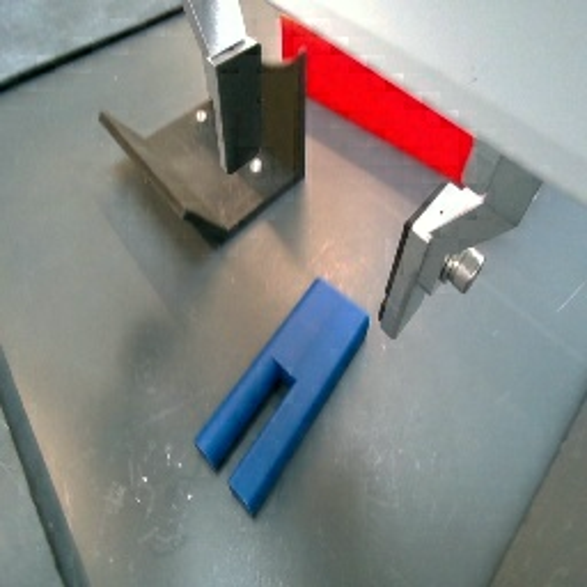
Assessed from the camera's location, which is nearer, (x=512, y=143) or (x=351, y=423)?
(x=512, y=143)

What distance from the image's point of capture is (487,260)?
0.239m

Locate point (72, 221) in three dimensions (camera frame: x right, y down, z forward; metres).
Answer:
(-0.162, -0.042, 0.269)

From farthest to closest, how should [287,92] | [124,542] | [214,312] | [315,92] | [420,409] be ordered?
1. [315,92]
2. [287,92]
3. [214,312]
4. [420,409]
5. [124,542]

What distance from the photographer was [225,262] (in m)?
0.245

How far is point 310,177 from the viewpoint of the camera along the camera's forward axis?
285 mm

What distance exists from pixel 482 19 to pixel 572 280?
23.0 centimetres

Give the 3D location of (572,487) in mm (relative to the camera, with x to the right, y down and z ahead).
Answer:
(124, 63, 155)

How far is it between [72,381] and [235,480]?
111 millimetres

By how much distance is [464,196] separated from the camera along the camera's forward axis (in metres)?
0.100

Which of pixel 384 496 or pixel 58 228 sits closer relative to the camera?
pixel 384 496

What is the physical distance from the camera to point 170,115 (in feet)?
1.098

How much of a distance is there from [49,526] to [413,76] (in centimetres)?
20.3

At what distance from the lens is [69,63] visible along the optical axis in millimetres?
392

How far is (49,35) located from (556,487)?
0.511m

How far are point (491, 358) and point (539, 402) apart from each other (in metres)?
0.028

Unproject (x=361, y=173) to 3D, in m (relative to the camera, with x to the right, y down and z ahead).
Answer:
(0.060, -0.074, 0.287)

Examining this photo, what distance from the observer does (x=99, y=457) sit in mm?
183

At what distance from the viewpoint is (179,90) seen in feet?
1.171

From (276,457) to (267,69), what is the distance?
200mm

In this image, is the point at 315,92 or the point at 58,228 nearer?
the point at 58,228

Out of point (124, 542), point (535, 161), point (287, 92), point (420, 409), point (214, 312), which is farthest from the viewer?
point (287, 92)

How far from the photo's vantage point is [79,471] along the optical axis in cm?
17.9
